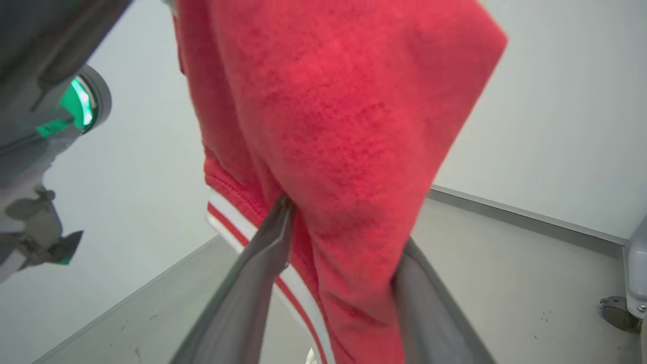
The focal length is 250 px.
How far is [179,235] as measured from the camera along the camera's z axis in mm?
734

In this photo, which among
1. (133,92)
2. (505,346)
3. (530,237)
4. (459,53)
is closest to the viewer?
(459,53)

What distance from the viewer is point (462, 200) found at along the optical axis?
84.5 cm

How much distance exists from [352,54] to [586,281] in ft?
2.698

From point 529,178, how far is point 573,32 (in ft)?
1.094

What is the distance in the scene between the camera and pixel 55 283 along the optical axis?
1.793 feet

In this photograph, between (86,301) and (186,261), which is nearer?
(86,301)

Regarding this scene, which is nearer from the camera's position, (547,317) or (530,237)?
(547,317)

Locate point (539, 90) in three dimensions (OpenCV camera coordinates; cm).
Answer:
(47.3, -19.7, 52.4)

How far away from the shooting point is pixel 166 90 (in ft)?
1.956

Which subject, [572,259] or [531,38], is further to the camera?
[572,259]

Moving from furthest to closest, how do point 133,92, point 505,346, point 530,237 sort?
point 530,237
point 133,92
point 505,346

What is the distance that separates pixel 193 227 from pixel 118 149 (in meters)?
0.298

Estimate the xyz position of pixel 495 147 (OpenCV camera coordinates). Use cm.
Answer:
(45.3, -8.8, 64.1)

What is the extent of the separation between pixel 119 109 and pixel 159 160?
14.3 centimetres

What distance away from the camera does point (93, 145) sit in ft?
1.761

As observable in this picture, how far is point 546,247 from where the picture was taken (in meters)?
0.642

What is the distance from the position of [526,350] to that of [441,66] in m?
0.651

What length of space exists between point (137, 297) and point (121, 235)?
23.3 cm

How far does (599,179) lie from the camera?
0.524 m

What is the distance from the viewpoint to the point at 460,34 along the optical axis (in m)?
0.069

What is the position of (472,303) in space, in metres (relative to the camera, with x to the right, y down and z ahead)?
(0.345, 0.281, 0.561)

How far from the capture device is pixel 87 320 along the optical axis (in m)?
0.634
